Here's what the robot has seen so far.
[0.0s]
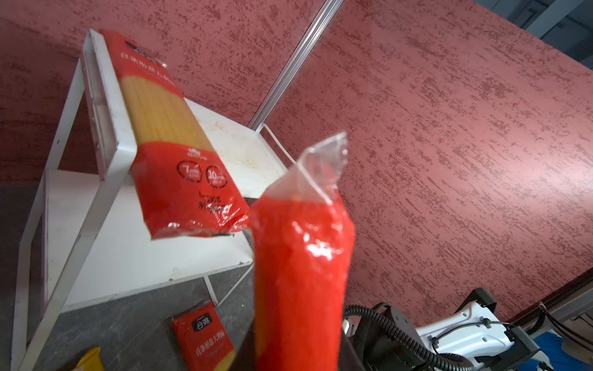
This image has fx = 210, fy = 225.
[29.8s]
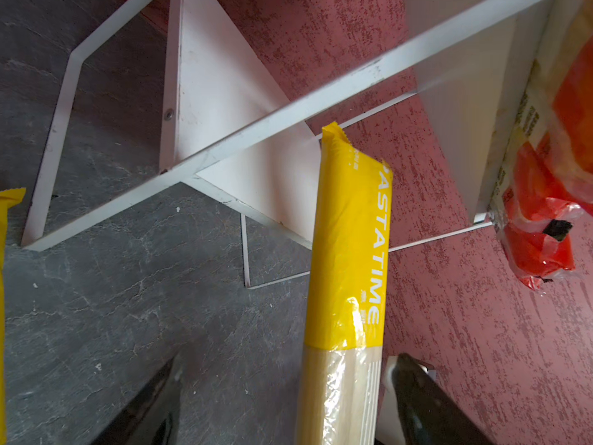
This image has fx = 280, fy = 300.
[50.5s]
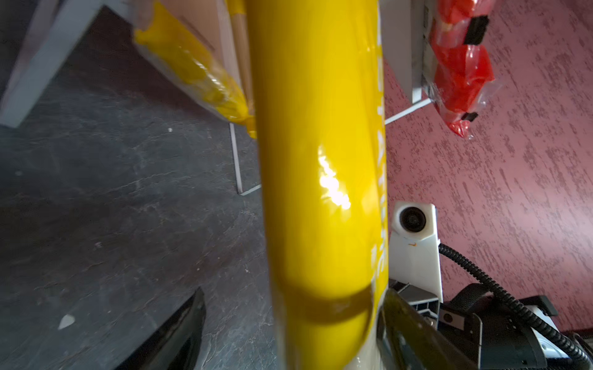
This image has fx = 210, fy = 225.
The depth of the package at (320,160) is 6.0 centimetres.
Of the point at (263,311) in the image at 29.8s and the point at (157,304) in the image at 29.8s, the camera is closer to the point at (157,304) in the image at 29.8s.
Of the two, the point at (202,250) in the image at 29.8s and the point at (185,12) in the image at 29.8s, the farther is the point at (202,250) in the image at 29.8s.
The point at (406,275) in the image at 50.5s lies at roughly 18.3 centimetres from the camera.
